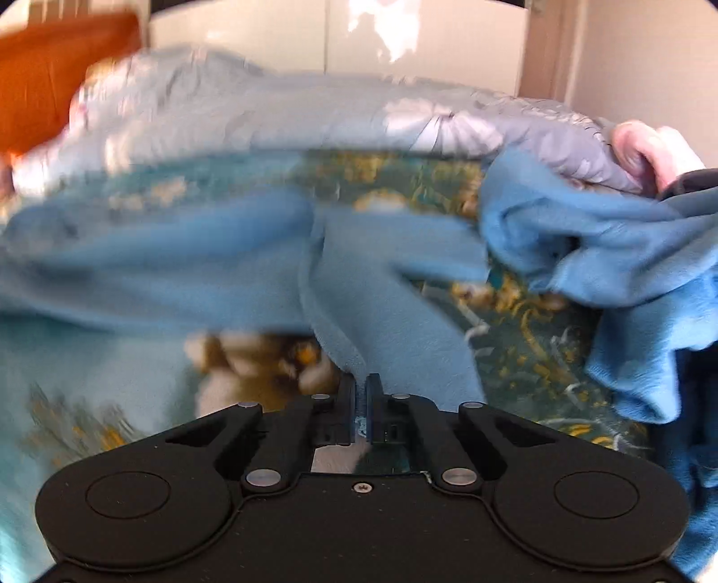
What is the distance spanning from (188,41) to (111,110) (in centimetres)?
99.9

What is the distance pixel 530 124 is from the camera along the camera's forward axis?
0.443 meters

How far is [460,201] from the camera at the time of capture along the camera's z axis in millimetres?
369

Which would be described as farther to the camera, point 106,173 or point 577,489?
point 106,173

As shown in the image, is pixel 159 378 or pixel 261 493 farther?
pixel 159 378

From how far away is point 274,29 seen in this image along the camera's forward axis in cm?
123.9

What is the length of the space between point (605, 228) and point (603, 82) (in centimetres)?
293.8

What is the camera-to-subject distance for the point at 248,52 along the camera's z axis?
131.3cm

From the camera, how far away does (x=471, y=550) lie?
3.8 centimetres

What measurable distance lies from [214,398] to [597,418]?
23.2 centimetres

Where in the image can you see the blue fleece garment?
[386,287]

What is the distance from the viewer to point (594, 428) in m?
0.157

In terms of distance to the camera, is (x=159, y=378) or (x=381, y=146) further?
(x=381, y=146)

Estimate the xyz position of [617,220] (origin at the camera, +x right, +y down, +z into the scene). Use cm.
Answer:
(15.3, -4.9, 15.6)

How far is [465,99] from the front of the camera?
24.62 inches

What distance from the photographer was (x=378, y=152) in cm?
47.4

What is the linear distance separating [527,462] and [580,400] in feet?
0.515

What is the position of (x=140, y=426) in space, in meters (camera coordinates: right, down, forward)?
(-0.133, 0.074, 0.156)
